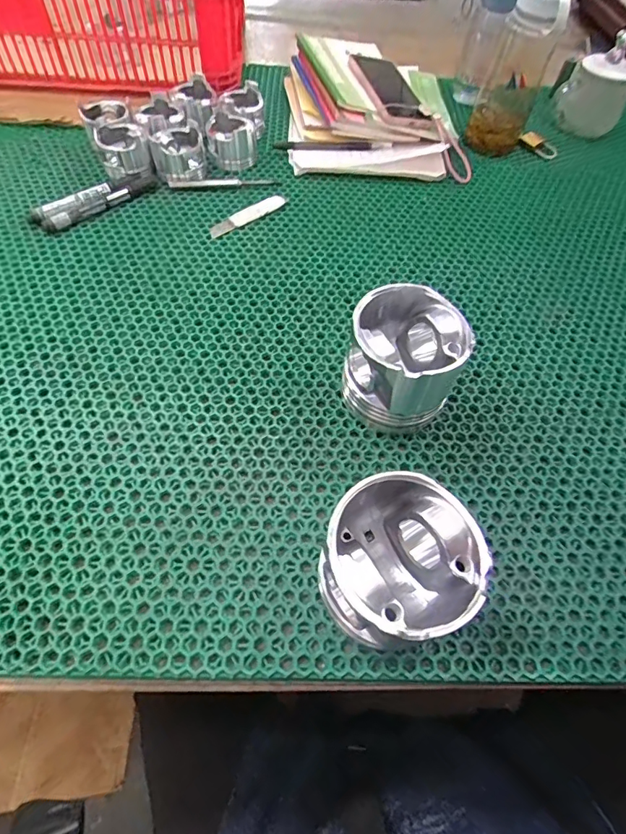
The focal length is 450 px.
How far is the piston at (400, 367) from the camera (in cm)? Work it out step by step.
Edge pixels: (407, 283), (407, 432)
True size ~ 12.7 cm
Apparent size = 432 - 283 = 149 px
Distance = focal length * true size / apparent size = 450 * 12.7 / 149 = 38.4 cm
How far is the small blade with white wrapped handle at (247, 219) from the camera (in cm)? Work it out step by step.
Edge pixels: (209, 234), (284, 198)
True size ~ 10.2 cm
Apparent size = sqrt((284 - 209)**2 + (234 - 198)**2) = 83 px
Distance = focal length * true size / apparent size = 450 * 10.2 / 83 = 55.3 cm
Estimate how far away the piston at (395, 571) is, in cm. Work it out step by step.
Edge pixels: (393, 471), (393, 649)
True size ~ 11.8 cm
Apparent size = 649 - 471 = 178 px
Distance = focal length * true size / apparent size = 450 * 11.8 / 178 = 29.8 cm
